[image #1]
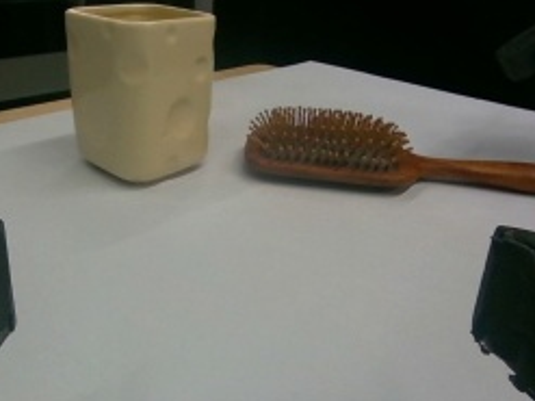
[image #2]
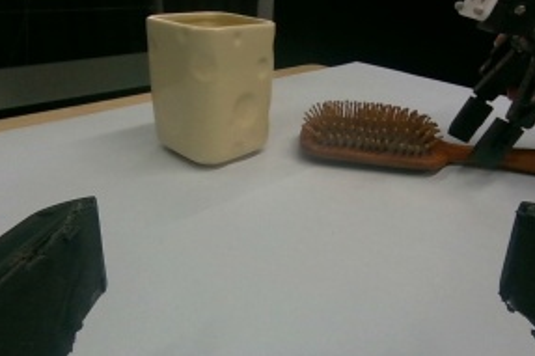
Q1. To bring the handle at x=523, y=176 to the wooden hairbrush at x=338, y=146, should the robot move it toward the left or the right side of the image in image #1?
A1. Left

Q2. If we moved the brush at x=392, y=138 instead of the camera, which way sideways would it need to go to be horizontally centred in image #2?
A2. Left

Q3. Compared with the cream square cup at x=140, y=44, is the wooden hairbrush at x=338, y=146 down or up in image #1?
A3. Down

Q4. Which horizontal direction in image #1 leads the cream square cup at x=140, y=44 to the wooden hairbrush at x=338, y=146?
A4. Right

